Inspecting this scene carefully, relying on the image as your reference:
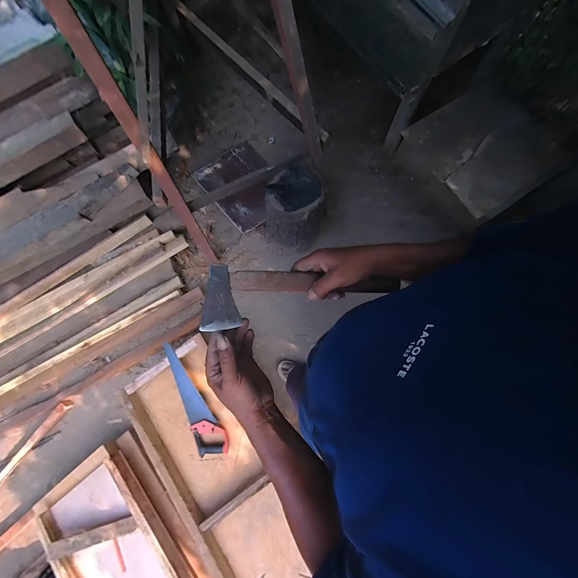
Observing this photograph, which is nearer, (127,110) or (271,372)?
(127,110)

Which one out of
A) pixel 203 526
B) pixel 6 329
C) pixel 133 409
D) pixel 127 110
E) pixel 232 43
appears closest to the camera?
pixel 127 110

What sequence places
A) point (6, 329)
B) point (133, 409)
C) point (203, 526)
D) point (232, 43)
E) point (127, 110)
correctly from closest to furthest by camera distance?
1. point (127, 110)
2. point (203, 526)
3. point (133, 409)
4. point (6, 329)
5. point (232, 43)

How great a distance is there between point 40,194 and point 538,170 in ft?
7.25

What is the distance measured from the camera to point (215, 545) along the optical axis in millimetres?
972

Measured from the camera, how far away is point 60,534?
3.652 ft

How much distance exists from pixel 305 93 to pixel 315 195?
0.36m

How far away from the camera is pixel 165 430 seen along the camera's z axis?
107.9cm

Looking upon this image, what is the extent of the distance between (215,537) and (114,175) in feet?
4.89

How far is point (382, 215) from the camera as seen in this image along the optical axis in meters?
1.48

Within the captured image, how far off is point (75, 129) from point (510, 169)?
1917 millimetres

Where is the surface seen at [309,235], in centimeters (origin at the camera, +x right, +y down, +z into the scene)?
(10.2, -25.9, 131.2)

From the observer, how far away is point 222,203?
1522 mm

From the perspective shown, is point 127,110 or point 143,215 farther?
point 143,215

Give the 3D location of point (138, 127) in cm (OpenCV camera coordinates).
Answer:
(-46.4, -49.8, 82.6)

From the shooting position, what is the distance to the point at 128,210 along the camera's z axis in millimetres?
1275

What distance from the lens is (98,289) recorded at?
139.9 cm

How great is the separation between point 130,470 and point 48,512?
33.7 centimetres

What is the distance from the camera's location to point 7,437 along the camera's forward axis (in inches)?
53.63

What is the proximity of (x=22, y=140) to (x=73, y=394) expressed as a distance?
1.19 metres

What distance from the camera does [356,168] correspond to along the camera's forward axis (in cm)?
152.0

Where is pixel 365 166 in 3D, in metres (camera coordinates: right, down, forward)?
(0.434, -0.698, 1.531)

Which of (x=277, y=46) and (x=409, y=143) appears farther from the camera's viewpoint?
(x=409, y=143)
